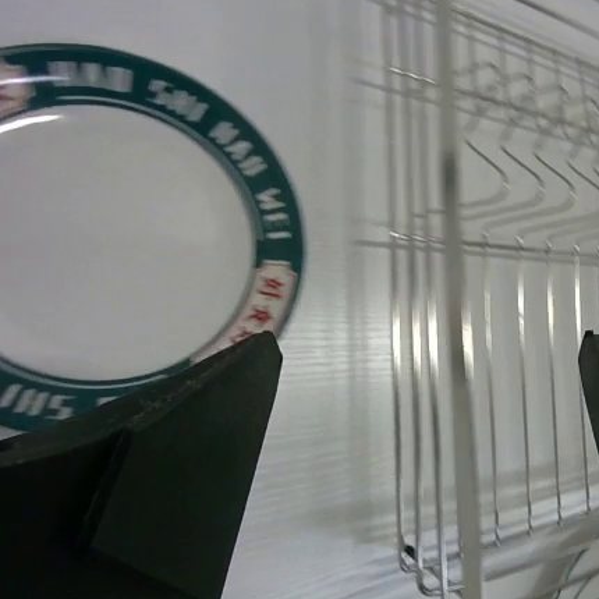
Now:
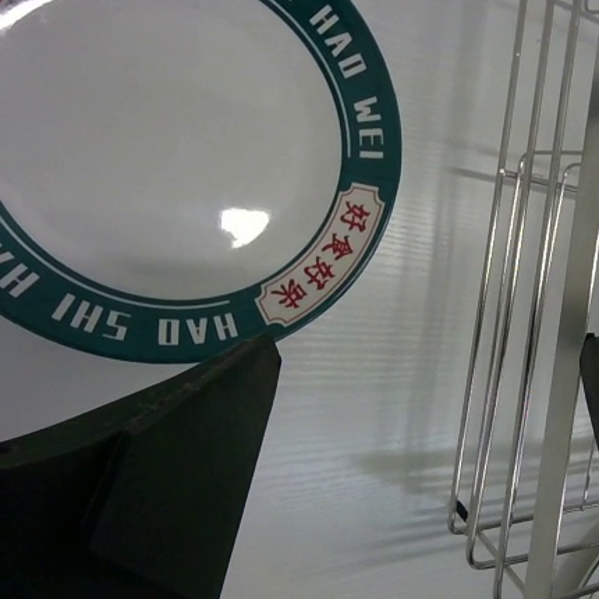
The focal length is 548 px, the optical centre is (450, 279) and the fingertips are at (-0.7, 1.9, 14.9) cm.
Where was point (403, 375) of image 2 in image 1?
[338, 427]
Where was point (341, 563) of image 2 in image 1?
out of view
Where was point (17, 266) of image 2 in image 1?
out of view
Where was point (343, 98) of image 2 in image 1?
[250, 192]
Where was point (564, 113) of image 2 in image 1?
[438, 181]
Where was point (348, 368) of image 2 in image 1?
[286, 428]
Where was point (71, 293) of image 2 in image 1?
[18, 383]
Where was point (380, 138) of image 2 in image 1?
[286, 221]
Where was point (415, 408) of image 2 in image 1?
[353, 460]
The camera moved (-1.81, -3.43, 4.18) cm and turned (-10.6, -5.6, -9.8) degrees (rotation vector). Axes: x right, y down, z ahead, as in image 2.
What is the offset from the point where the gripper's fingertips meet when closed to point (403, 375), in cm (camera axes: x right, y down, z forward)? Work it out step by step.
Match in image 1: (338, 427)
Lens distortion: small
With the camera's turn undone = (338, 427) rotated by (10.6, 5.6, 9.8) degrees = (381, 306)
Parallax in y = 306 - 375 = -69 px
Pixels from centre = 306 - 279 = 27 px
Depth = (focal length × move down - pixels from centre × move ahead) / parallax = (548 × (-3.43) - 27 × 4.18) / (-69) = (-1879.64 - 112.86) / (-69) = -1992.5 / (-69) = 28.9 cm
Right of the camera = (x - centre x) × depth / focal length = (403 - 450) × 28.9 / 548 = -2.5 cm
Down from the camera = (y - centre y) × depth / focal length = (375 - 279) × 28.9 / 548 = 5.1 cm
From the fingertips = (right, down, depth) - fingertips = (-2.5, 5.1, 28.9) - (-0.7, 1.9, 14.9) = (-1.8, 3.2, 14.0) cm
Between the fingers? no
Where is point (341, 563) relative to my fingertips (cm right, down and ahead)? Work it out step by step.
Match in image 1: out of view, so can't triangulate
Depth by eye ≈ 28.2 cm
Right of the camera ≈ -5.7 cm
Down from the camera ≈ 14.8 cm
From the fingertips = (right, down, depth) - fingertips = (-5.7, 14.8, 28.2) - (-0.7, 1.9, 14.9) = (-5.0, 12.9, 13.3) cm
Between the fingers? no
